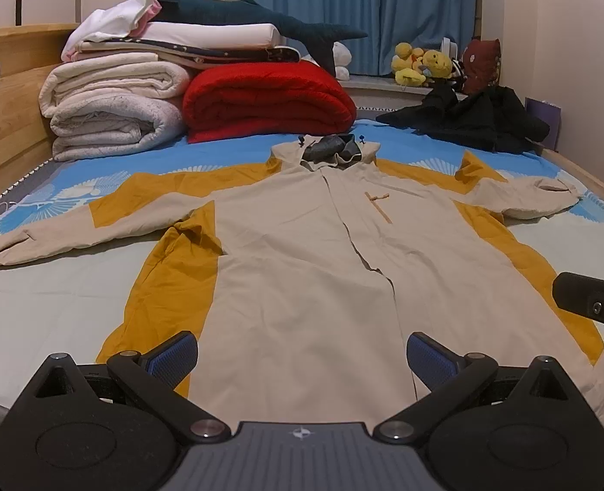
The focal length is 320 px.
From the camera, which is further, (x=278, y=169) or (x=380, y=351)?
(x=278, y=169)

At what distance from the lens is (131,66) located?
882mm

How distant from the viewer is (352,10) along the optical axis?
5.717 ft

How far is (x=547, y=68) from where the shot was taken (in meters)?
1.19

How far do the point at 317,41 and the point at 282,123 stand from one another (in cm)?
38.5

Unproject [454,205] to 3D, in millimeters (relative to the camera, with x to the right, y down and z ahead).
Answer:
(312, -85, 602)

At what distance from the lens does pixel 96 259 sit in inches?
18.16

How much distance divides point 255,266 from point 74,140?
1.05 meters

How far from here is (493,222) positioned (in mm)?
529

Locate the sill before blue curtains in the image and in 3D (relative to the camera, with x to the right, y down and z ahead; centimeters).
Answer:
(357, 11), at (37.0, -160.3, 174.7)

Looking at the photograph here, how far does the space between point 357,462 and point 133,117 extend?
3.787ft

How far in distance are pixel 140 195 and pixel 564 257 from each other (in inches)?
32.83

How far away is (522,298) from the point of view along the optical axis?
361 millimetres

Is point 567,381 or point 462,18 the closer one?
point 567,381

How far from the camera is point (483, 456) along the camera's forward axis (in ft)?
0.15

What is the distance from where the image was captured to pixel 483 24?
136.8 centimetres

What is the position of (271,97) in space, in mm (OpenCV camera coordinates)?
(-99, -479, 958)

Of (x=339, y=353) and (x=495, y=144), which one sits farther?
(x=495, y=144)

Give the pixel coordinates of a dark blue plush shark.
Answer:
(270, 20)
